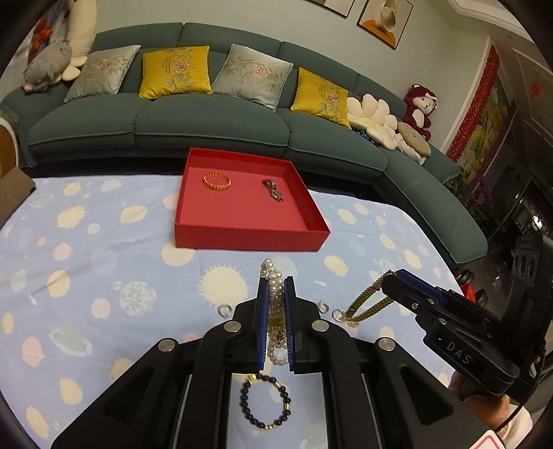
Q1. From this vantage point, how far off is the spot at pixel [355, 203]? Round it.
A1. 55 centimetres

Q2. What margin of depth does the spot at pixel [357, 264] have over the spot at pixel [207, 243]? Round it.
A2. 9 centimetres

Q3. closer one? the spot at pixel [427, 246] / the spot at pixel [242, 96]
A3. the spot at pixel [427, 246]

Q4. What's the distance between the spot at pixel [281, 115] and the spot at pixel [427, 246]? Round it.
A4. 95 centimetres

